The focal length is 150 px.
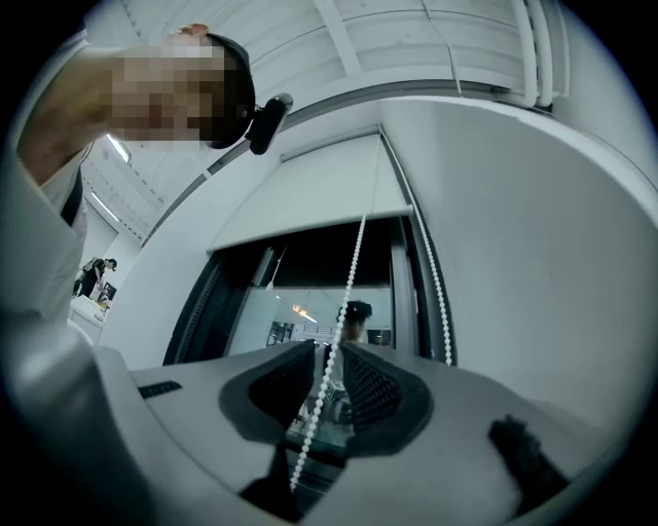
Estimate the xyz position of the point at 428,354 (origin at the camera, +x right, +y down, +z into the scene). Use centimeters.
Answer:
(13.5, 12.7, 17.5)

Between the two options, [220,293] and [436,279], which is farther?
[220,293]

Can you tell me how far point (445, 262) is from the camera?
19.8 centimetres

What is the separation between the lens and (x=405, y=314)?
0.240m

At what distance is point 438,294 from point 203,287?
744 mm

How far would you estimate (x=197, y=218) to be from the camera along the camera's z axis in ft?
1.703

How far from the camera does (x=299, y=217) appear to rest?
16.88 inches

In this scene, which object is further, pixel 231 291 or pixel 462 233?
pixel 231 291

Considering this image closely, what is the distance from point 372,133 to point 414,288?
1.046 meters

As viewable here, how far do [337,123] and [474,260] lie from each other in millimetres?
1198

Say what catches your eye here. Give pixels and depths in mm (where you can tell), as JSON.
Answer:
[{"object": "dark window", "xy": [339, 268]}, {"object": "bead chain", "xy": [343, 299]}, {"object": "white roller blind", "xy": [308, 200], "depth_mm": 475}]

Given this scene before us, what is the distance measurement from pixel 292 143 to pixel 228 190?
26.33 inches

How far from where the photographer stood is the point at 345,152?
0.699 m

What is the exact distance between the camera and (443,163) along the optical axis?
149 mm

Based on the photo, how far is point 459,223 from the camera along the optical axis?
0.470ft

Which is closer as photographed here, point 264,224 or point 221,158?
point 264,224

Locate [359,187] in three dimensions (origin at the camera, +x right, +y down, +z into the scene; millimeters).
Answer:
(85, -223, 428)

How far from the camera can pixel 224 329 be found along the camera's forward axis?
21.94 inches
